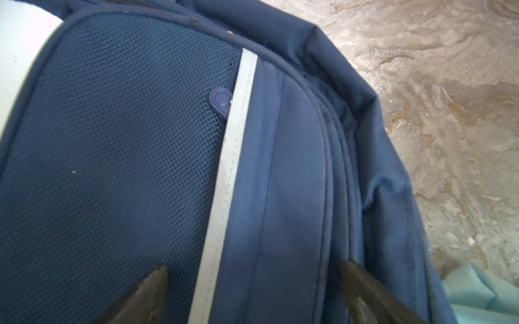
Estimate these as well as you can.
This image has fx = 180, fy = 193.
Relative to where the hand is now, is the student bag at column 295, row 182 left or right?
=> Looks like right.
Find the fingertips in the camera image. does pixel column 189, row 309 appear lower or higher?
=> In the camera image, pixel column 189, row 309 appears lower than the fingertips.
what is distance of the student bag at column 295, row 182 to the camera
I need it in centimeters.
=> It's about 10.4 cm away.
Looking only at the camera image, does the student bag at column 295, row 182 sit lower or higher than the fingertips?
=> In the camera image, the student bag at column 295, row 182 appears higher than the fingertips.
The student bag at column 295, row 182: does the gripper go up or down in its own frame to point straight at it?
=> It's up.
